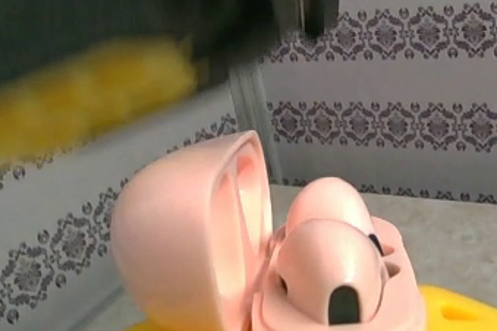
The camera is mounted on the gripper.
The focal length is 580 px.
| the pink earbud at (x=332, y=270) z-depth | 6 centimeters |
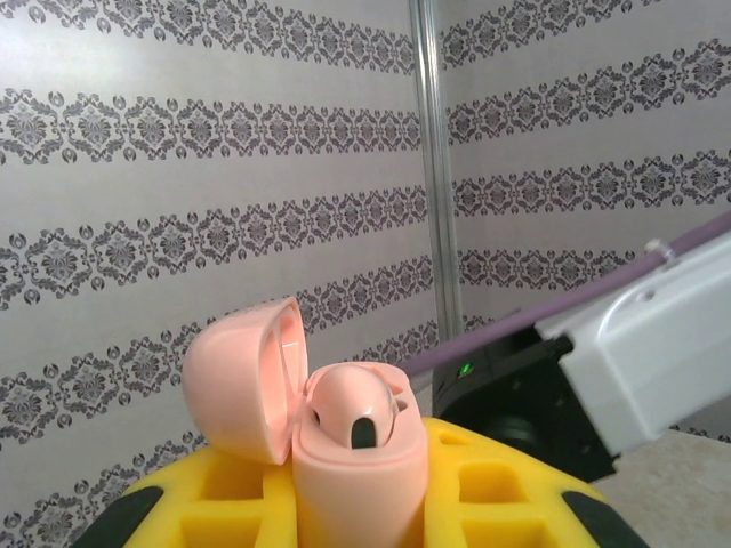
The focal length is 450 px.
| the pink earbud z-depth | 6 centimeters |
